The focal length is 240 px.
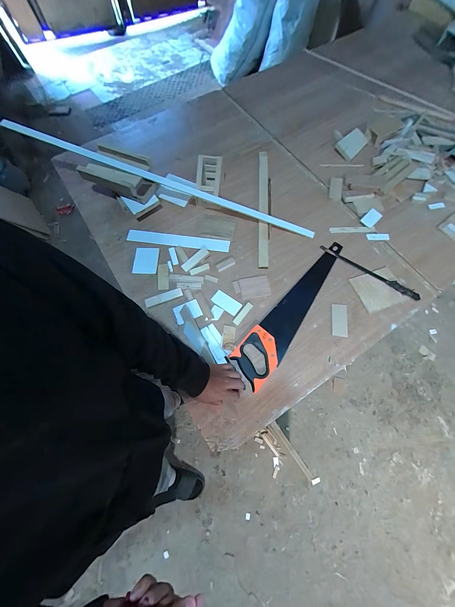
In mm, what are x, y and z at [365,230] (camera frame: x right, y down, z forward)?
(462, -243, 806)

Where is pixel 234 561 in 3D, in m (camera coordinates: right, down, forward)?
(0.031, 1.173, 1.096)

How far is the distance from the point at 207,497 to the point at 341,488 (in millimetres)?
660

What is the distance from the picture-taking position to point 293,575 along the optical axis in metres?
1.07

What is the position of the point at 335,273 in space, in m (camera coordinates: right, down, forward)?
(0.336, -0.094, 0.747)

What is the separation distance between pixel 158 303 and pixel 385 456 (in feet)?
4.52

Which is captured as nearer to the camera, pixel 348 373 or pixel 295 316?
pixel 295 316

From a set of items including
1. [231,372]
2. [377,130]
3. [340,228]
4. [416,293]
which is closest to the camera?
[231,372]

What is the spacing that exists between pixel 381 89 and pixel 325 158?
436 millimetres

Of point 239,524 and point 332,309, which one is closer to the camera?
point 332,309

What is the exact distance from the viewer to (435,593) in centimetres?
105.3

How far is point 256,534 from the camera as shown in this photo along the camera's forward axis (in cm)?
113.7

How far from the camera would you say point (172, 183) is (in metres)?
0.80

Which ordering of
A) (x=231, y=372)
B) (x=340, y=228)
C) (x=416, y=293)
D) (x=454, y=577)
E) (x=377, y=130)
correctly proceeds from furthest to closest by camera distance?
(x=454, y=577), (x=377, y=130), (x=340, y=228), (x=416, y=293), (x=231, y=372)

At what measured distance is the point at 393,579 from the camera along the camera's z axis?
1072mm

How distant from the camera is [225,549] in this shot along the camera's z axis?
1.11m

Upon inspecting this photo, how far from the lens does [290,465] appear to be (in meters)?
1.21

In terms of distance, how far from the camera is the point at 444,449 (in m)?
1.24

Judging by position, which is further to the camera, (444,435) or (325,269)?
(444,435)

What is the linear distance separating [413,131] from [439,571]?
6.226 feet

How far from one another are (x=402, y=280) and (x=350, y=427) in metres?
0.91

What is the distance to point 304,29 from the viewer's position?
6.156ft

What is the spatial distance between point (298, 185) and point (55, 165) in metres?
0.96
